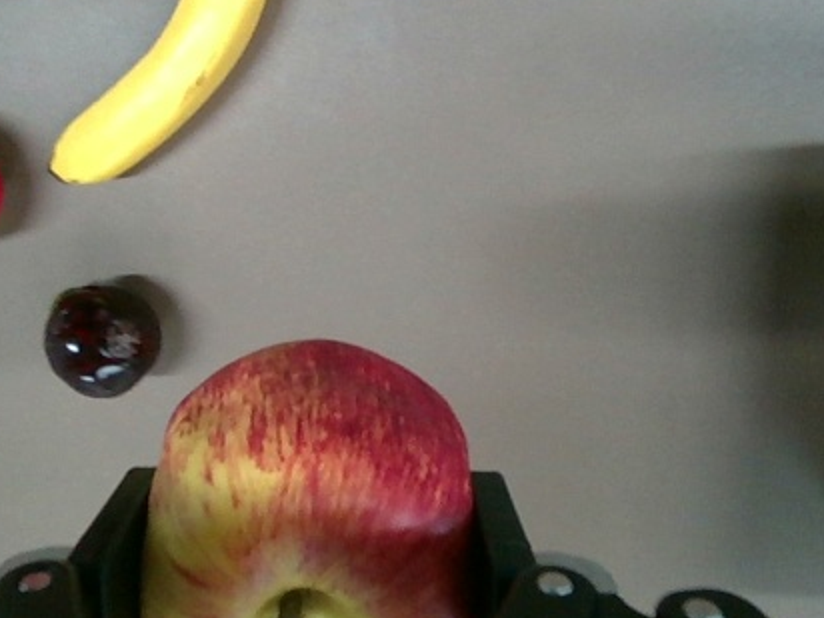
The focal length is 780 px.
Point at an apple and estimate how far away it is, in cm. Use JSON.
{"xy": [305, 523], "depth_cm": 12.5}
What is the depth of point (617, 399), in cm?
42.0
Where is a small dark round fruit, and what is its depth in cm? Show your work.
Pixel: (105, 341)
Opposite edges: (45, 341), (161, 341)
Apparent size = 161 − 45 = 116 px
Real size ≈ 5.9 cm
Depth = focal length × real size / apparent size = 780 × 5.9 / 116 = 39.7 cm
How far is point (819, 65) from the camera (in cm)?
36.6
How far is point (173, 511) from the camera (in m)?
0.132
